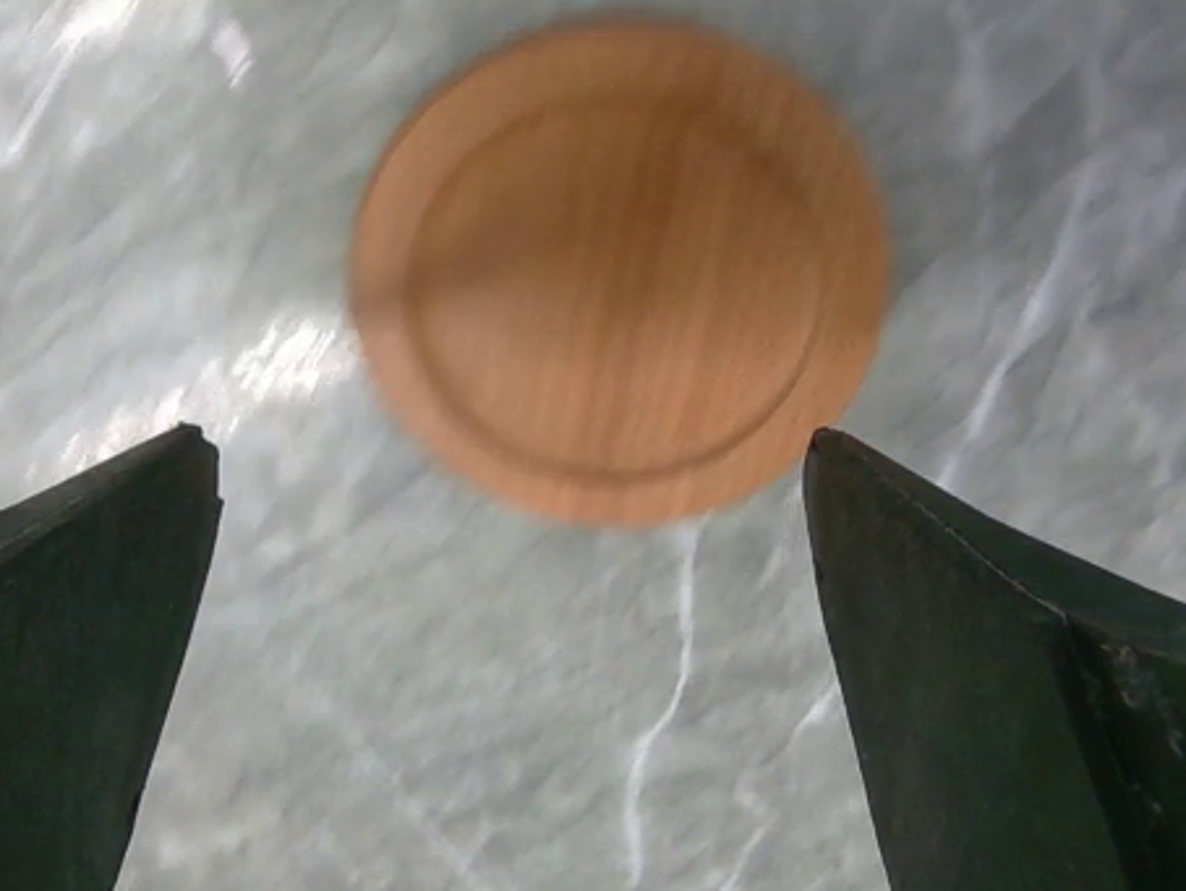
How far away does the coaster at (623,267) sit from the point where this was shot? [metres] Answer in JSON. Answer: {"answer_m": 0.17}
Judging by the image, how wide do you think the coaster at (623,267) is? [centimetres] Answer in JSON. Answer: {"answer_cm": 9}
